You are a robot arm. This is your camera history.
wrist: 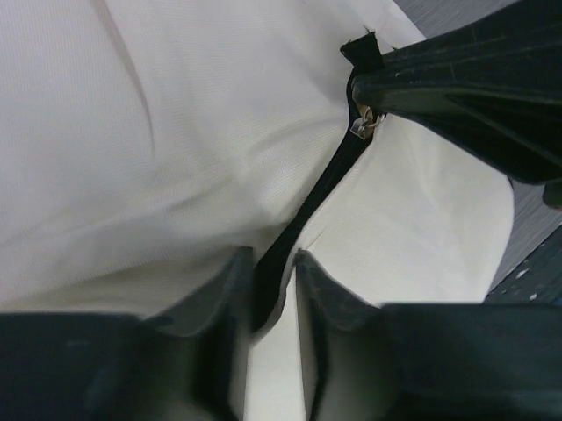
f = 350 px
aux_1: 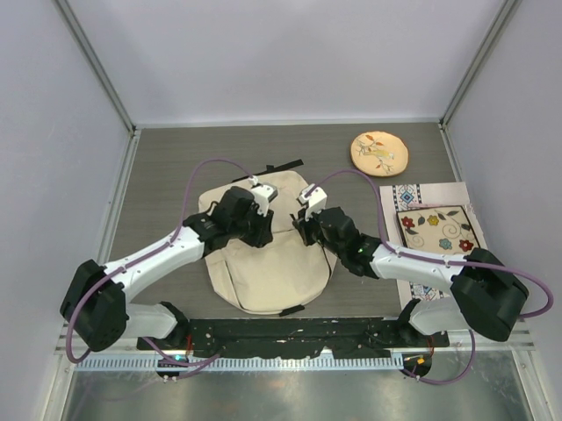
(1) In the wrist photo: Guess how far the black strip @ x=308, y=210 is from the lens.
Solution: about 6.6in
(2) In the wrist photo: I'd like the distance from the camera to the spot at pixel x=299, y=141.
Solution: about 6.5in
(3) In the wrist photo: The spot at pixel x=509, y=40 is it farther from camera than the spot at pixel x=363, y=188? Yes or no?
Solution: no
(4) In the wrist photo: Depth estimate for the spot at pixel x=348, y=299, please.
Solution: about 3.5in
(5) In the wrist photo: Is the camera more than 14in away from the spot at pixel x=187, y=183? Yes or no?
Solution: no
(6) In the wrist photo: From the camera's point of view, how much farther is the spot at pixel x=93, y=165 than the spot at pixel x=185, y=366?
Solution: about 3.9in
